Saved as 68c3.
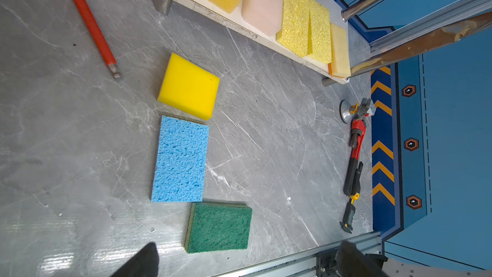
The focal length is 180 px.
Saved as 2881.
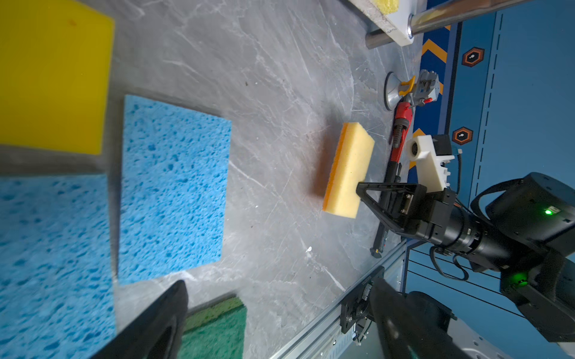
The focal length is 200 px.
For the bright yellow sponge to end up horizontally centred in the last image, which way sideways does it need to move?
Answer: Right.
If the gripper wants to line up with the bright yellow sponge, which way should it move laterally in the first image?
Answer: Right.
